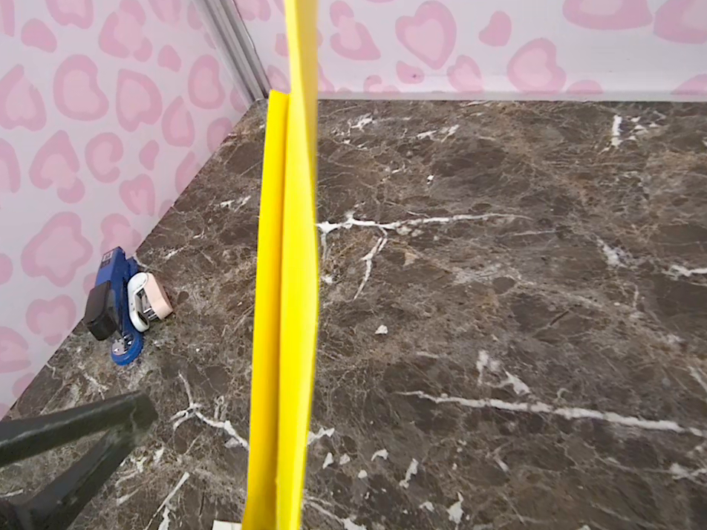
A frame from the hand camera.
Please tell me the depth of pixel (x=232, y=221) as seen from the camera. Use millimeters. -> 587 millimetres
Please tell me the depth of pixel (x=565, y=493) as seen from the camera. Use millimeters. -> 328 millimetres
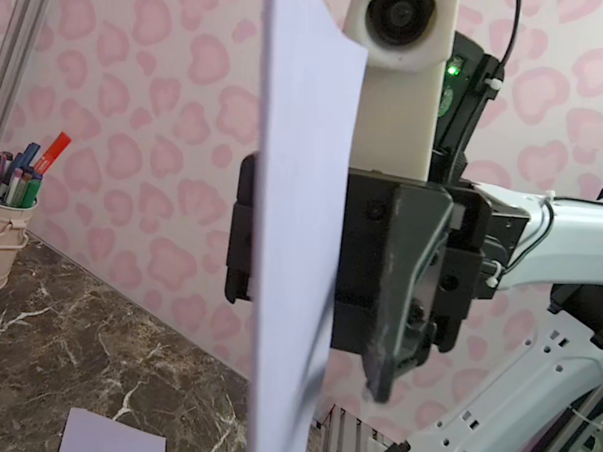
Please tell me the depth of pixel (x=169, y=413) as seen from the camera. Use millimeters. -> 586 millimetres
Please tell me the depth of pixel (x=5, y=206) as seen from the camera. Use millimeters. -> 550 millimetres
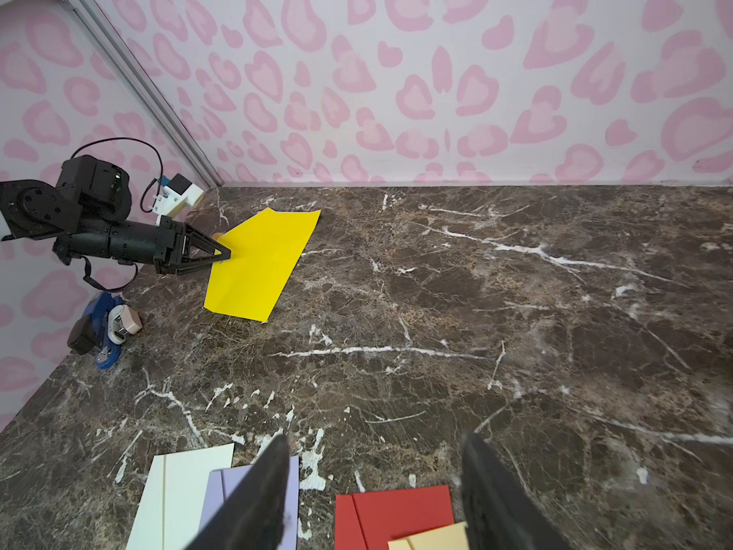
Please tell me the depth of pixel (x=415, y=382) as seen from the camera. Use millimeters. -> 347 millimetres
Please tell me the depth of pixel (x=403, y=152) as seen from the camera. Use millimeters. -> 547 millimetres
